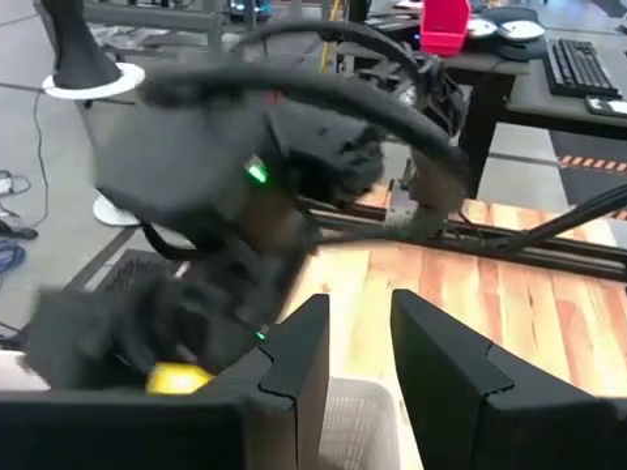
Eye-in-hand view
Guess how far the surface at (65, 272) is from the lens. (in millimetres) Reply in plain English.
From the viewpoint of this photo, the surface at (65, 272) is 1888mm away.

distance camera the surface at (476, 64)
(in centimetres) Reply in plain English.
The estimated depth of the surface at (476, 64) from the camera is 95.9cm.

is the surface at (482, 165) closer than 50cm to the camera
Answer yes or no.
No.

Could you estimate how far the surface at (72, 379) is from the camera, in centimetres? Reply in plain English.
From where the picture was taken, the surface at (72, 379) is about 19.1cm away.

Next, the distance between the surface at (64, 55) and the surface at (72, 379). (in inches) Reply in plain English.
The distance from the surface at (64, 55) to the surface at (72, 379) is 75.5in.

